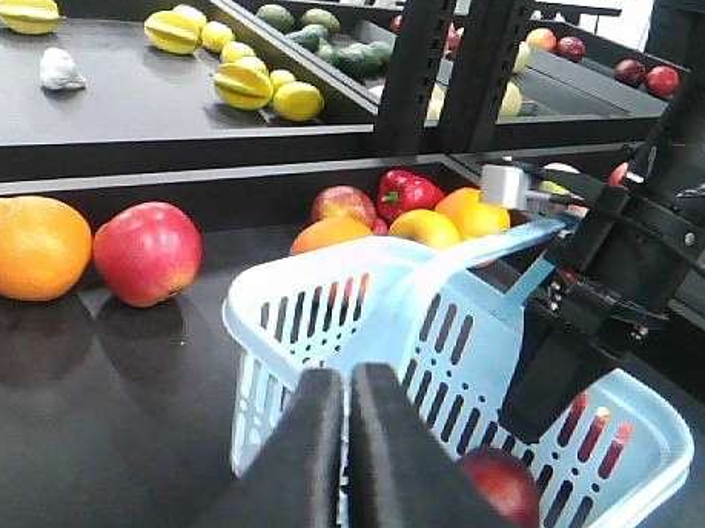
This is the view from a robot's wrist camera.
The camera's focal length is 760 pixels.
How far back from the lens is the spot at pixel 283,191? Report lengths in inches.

Close to 35.2 in.

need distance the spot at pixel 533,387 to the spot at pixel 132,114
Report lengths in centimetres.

I get 85.8 cm.

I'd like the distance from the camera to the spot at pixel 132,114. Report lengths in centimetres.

Depth: 109.8 cm.

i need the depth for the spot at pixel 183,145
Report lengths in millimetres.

I'd say 900 mm.

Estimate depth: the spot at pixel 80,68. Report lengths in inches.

The spot at pixel 80,68 sits about 48.0 in away.

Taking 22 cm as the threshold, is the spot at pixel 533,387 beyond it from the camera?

Yes.

